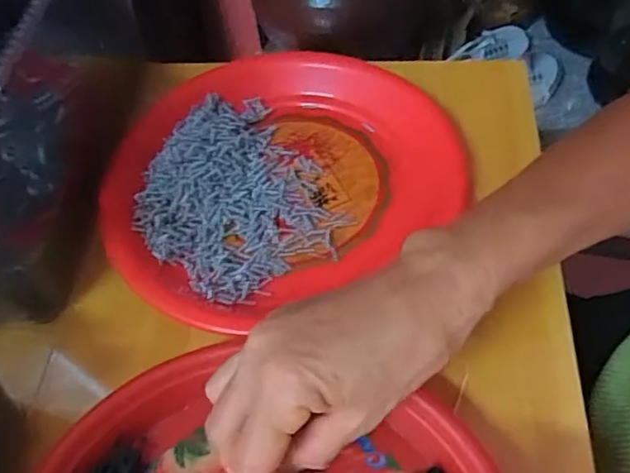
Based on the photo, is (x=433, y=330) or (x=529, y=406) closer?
(x=433, y=330)

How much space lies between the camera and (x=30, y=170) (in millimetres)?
345

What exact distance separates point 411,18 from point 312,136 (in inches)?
26.26

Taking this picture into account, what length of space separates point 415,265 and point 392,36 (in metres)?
0.831

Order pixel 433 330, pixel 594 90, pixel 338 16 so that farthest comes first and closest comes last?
pixel 594 90 → pixel 338 16 → pixel 433 330

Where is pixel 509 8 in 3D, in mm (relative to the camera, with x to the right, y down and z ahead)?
(360, -422, 1105)

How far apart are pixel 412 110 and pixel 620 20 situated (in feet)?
2.588

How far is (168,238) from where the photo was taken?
0.381m

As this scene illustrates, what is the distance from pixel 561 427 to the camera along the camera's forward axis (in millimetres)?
306

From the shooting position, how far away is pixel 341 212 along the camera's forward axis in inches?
15.48

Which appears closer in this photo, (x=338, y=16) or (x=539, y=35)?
(x=338, y=16)

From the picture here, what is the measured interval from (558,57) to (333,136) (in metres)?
0.792

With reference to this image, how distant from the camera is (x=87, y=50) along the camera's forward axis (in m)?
0.591

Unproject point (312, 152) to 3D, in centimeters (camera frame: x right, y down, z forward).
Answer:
(-0.2, -6.0, 42.5)

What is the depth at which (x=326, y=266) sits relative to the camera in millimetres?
370

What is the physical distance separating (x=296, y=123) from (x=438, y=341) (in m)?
0.239

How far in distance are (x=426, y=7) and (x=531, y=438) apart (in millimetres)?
873

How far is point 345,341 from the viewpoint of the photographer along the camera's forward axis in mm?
246

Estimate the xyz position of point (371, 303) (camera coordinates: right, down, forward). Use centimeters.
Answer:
(2.4, 2.8, 25.6)

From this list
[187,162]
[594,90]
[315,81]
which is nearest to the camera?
[187,162]

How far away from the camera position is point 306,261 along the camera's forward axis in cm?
37.4

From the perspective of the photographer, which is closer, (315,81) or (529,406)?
(529,406)

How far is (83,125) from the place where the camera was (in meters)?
0.378
